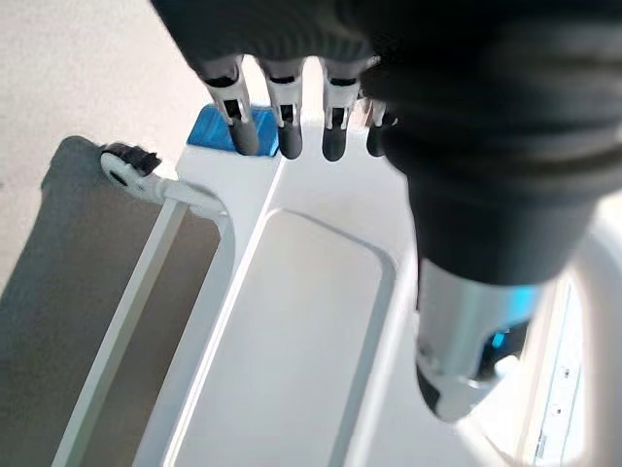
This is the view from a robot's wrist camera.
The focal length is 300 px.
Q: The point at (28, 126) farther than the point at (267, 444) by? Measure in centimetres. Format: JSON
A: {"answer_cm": 31.3}
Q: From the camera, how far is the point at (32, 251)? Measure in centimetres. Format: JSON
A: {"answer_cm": 49.0}
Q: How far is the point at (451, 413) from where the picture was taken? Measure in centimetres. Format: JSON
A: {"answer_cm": 8.7}
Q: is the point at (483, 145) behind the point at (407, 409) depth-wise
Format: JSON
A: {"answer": false}
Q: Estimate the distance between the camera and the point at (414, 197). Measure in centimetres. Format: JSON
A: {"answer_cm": 6.2}
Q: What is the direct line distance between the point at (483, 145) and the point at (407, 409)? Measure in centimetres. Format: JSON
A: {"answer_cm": 12.2}
